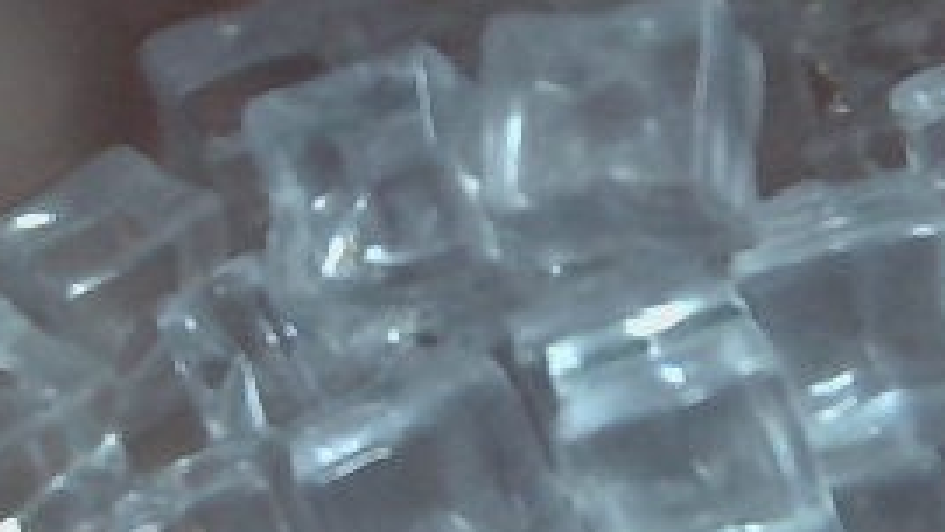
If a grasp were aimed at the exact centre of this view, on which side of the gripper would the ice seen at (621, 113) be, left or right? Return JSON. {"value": "right"}
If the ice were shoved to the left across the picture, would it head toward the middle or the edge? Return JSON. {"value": "the middle"}
